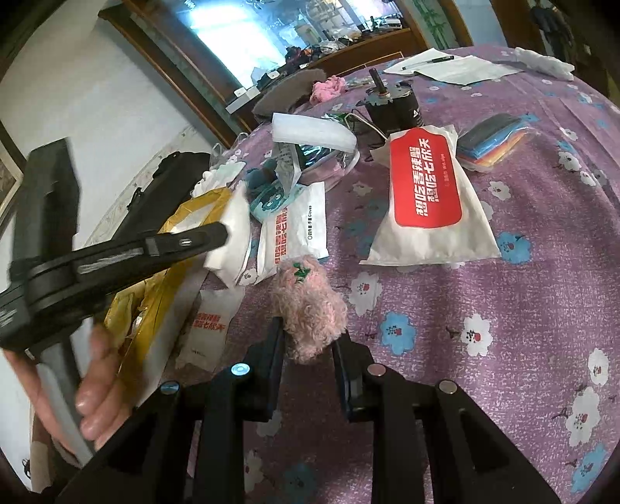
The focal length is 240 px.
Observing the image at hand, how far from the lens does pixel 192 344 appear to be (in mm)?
194

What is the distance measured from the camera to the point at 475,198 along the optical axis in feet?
0.325

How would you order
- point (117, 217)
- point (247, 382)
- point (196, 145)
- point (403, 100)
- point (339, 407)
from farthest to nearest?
point (196, 145)
point (117, 217)
point (403, 100)
point (339, 407)
point (247, 382)

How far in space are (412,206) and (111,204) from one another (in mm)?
1598

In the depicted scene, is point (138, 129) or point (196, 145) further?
point (196, 145)

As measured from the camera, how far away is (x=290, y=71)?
3.336ft

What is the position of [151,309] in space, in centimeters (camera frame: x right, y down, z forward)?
(-14.7, 4.4, 18.8)

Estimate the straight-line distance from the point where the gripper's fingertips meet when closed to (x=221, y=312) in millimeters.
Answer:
100

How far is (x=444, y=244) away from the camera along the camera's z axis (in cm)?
10.5

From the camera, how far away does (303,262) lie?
122 millimetres

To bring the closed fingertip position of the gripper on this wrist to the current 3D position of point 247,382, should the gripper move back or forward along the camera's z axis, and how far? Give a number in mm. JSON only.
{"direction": "back", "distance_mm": 57}

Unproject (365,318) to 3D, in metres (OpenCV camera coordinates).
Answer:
(0.032, 0.031, 0.128)

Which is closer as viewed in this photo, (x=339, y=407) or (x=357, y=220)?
(x=339, y=407)

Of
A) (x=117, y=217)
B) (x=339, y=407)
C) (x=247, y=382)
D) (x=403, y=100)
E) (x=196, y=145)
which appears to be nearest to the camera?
(x=247, y=382)

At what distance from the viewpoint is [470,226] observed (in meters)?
0.098

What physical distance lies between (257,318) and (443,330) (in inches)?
4.93

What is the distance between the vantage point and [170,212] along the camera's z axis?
3.865 ft

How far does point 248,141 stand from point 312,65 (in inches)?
30.35

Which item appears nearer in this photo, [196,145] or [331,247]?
[331,247]

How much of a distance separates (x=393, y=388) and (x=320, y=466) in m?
0.062

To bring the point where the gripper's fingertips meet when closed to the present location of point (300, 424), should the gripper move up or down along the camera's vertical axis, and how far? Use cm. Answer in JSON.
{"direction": "down", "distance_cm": 4.6}

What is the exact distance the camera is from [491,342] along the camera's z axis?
3.17 inches

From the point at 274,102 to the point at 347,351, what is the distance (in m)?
0.667

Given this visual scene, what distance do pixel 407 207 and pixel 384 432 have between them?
0.109 metres

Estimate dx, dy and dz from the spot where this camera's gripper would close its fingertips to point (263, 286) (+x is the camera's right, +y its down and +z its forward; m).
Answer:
(-0.036, -0.017, 0.060)

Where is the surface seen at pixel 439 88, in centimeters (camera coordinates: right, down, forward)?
(20.5, -27.1, 25.4)

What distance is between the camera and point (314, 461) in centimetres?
8.6
